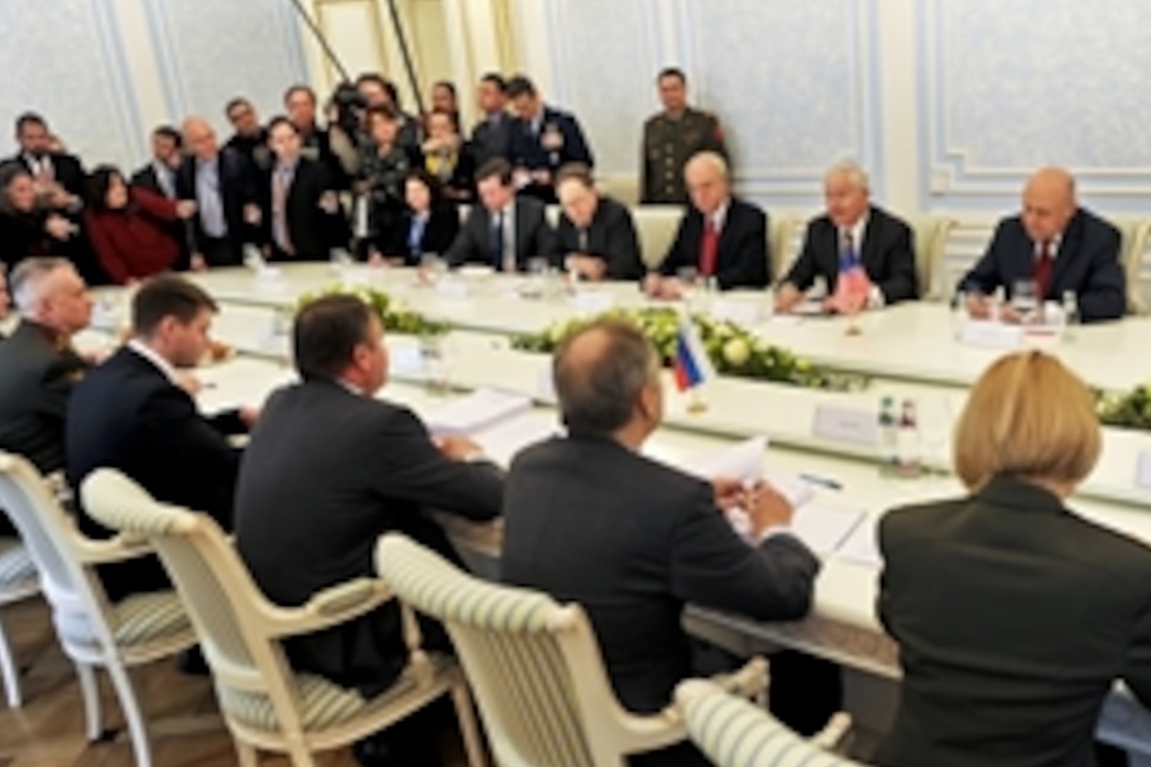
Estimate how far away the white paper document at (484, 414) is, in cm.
276.4
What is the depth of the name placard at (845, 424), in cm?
230.7
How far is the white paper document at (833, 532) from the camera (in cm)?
197.9
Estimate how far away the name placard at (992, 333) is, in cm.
298.3
